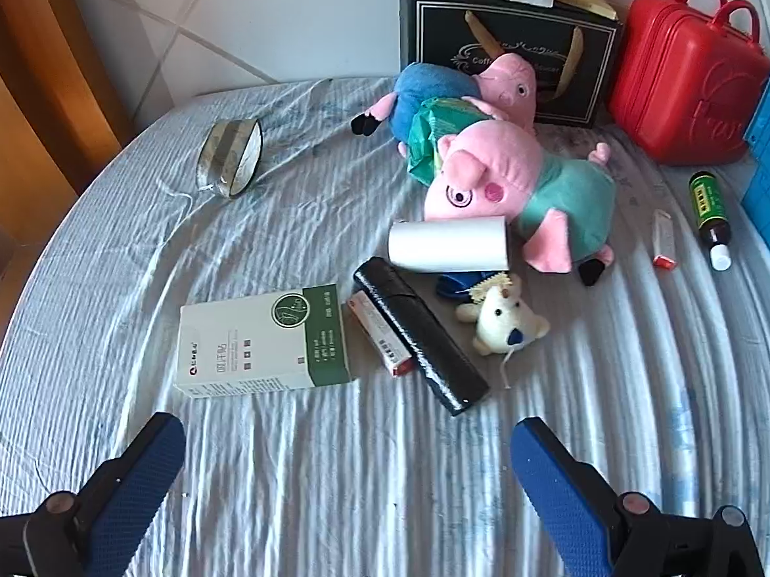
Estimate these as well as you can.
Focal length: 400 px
Q: Please state which is smaller in reality, the white-green box at (280, 340) or the white roll.
1) the white-green box
2) the white roll
A: 2
Q: In the wrist camera image, does the small white plush need to be moved right or left to be at the white-green box at (280, 340)?
1) left
2) right
A: 1
Q: in the image, relative to the white roll, is the white-green box at (280, 340) left or right?
1) left
2) right
A: 1
Q: For moving the white-green box at (280, 340) to the white roll, state the direction in the image: up or down.
1) down
2) up
A: 2
